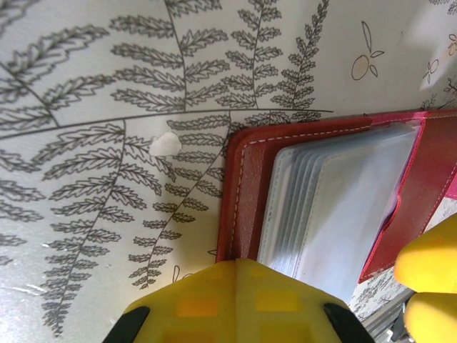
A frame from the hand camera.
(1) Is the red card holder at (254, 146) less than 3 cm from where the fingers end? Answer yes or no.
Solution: no
